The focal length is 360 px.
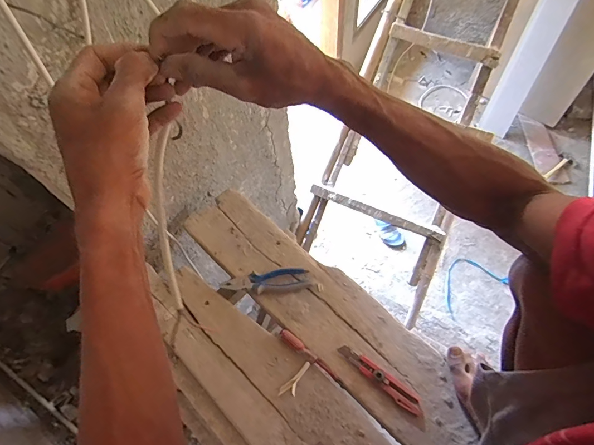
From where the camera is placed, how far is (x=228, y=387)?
0.678 metres

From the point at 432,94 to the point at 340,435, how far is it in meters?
2.497

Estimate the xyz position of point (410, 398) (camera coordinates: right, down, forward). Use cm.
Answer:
(20.6, 31.9, 64.4)

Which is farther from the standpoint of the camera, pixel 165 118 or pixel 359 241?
pixel 359 241

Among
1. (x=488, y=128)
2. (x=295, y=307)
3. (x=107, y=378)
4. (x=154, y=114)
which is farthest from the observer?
(x=488, y=128)

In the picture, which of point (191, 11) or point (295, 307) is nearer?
point (191, 11)

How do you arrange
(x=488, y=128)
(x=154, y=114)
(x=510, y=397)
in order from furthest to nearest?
(x=488, y=128) → (x=510, y=397) → (x=154, y=114)

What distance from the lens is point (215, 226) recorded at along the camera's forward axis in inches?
33.99

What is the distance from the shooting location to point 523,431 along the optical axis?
0.379 metres

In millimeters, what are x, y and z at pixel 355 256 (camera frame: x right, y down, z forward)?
(333, 196, 2036)

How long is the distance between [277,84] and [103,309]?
20.8cm

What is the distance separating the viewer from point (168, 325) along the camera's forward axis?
2.433 ft

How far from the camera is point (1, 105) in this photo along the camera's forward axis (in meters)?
0.479

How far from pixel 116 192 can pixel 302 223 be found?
1678 mm

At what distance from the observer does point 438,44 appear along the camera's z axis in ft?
4.669

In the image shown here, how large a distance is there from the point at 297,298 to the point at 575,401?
0.497 metres

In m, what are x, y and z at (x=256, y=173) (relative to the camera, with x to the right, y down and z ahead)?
(-0.142, -0.171, 1.252)

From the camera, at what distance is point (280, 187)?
58.47 inches

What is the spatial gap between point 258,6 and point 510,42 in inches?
103.96

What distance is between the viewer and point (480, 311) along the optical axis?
1840mm

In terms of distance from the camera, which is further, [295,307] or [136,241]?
[295,307]

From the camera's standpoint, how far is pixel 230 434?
646mm

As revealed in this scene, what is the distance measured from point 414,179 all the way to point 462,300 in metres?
1.740
